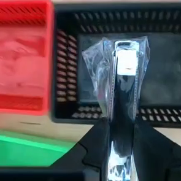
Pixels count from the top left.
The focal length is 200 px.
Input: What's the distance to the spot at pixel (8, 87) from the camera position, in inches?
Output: 10.2
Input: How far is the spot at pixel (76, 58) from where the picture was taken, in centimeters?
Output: 24.1
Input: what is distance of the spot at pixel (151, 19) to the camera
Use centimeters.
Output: 20.0
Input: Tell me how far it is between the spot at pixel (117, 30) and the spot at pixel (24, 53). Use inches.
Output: 4.7
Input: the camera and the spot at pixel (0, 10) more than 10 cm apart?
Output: Yes
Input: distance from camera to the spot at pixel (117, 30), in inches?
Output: 8.9
